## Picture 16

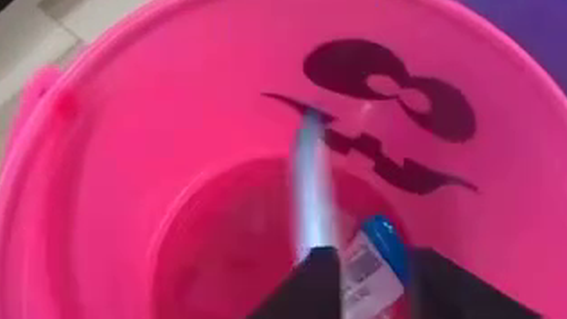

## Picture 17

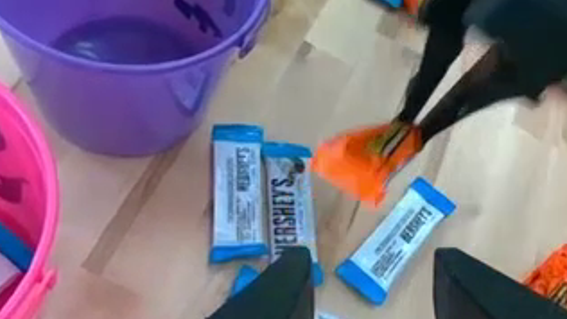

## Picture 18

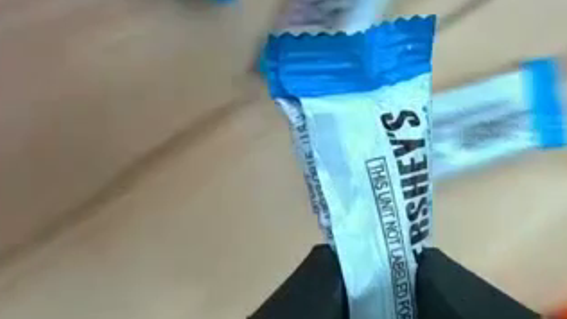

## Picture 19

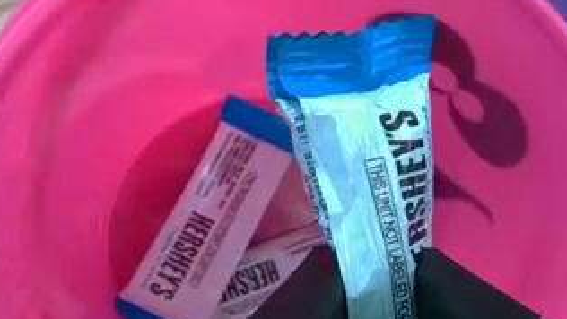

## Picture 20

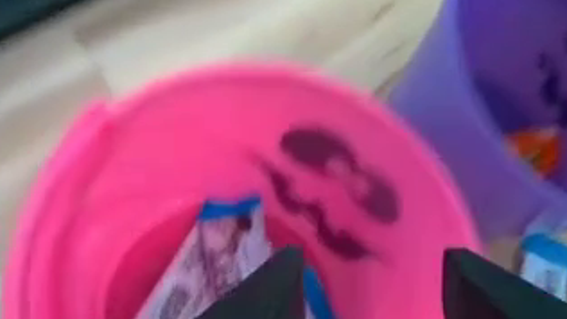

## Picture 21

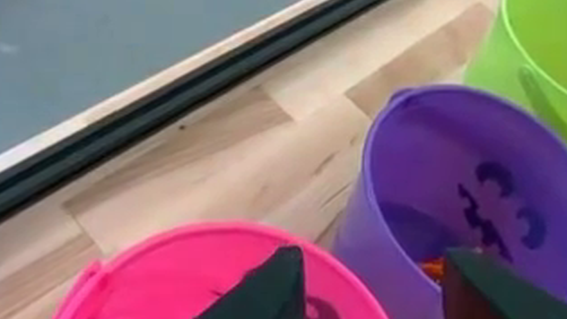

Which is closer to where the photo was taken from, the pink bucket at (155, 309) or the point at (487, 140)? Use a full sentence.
Of the pink bucket at (155, 309) and the point at (487, 140), the camera is closer to the pink bucket at (155, 309).

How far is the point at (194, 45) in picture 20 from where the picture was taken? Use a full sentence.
The distance from the camera to the point at (194, 45) in picture 20 comes out to 324mm.

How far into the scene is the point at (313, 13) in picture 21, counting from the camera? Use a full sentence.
The depth at the point at (313, 13) in picture 21 is 496mm.

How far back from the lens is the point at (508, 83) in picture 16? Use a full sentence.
Seen from the camera, the point at (508, 83) in picture 16 lies at a depth of 152mm.

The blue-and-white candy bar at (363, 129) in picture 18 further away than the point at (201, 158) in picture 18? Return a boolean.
false

